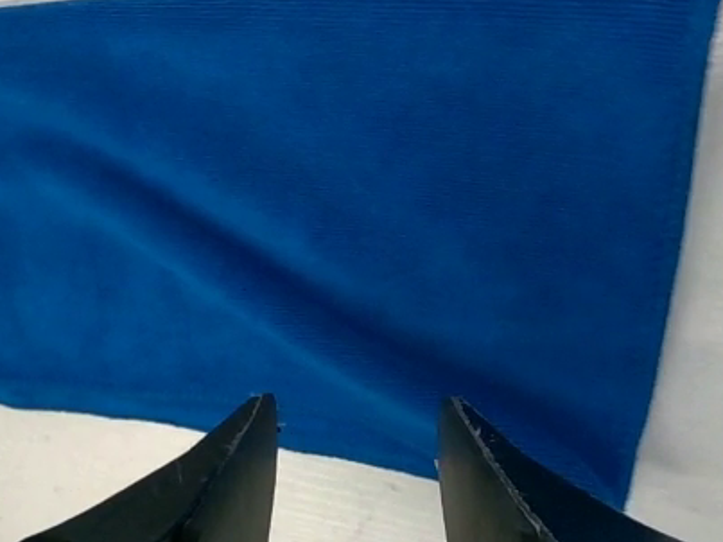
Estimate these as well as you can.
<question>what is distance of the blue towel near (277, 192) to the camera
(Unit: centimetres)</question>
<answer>About 21.5 cm</answer>
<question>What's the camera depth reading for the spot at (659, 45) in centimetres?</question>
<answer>About 16.6 cm</answer>
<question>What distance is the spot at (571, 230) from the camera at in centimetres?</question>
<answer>About 18.5 cm</answer>
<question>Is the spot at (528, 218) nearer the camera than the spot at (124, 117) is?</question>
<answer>Yes</answer>
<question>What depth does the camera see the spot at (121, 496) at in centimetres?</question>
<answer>About 9.1 cm</answer>
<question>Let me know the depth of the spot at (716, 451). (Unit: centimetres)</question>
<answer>About 18.8 cm</answer>
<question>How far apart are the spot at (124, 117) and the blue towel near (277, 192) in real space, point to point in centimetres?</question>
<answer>About 5.8 cm</answer>
